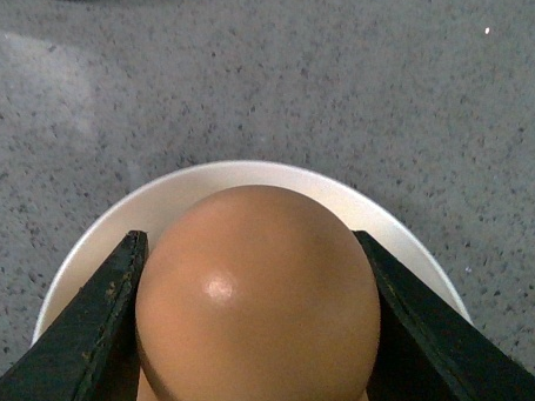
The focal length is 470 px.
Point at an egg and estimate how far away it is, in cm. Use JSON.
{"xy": [259, 309], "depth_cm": 7.0}
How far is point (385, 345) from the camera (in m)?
0.078
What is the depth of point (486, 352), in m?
0.066
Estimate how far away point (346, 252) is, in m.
0.078
